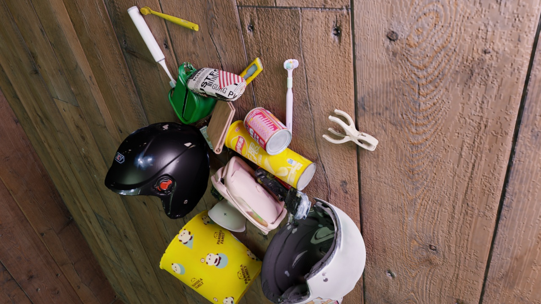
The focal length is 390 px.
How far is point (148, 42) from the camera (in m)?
0.976
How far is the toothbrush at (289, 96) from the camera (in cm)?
78.6
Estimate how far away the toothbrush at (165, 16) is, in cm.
89.8
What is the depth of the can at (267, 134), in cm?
82.3
